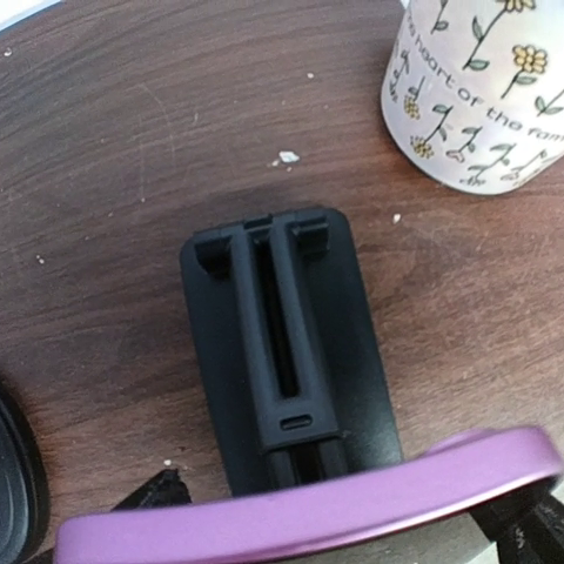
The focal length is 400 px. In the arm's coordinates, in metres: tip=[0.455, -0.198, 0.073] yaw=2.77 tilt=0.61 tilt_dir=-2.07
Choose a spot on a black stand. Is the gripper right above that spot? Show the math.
Black stand: at (274, 288)
Spot straight below the gripper: (340, 492)
Error right in the image ≈ -0.020 m
Error up in the image ≈ 0.060 m
Image right, in the arm's axes = (cos(yaw), sin(yaw)) = (cos(2.77), sin(2.77)) = (-0.932, 0.363)
Image up, in the arm's axes = (-sin(yaw), cos(yaw)) = (-0.363, -0.932)
Move = error right × image right + error up × image up = -0.020 × (-0.932, 0.363) + 0.060 × (-0.363, -0.932) = (-0.003, -0.063) m
Target = tip + move = (0.455, -0.198) + (-0.003, -0.063) = (0.452, -0.261) m
Length of the move = √((-0.003)² + (-0.063)²) = 0.063 m
Lined up (within 0.02 m)? 0.063 ≥ 0.02, so no
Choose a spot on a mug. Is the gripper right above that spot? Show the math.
Mug: at (498, 85)
Spot straight below the gripper: (340, 492)
Error right in the image ≈ 0.043 m
Error up in the image ≈ 0.112 m
Image right, in the arm's axes = (cos(yaw), sin(yaw)) = (cos(2.77), sin(2.77)) = (-0.932, 0.363)
Image up, in the arm's axes = (-sin(yaw), cos(yaw)) = (-0.363, -0.932)
Move = error right × image right + error up × image up = 0.043 × (-0.932, 0.363) + 0.112 × (-0.363, -0.932) = (-0.081, -0.089) m
Target = tip + move = (0.455, -0.198) + (-0.081, -0.089) = (0.374, -0.287) m
Length of the move = √((-0.081)² + (-0.089)²) = 0.120 m
Lined up (within 0.02 m)? 0.120 ≥ 0.02, so no
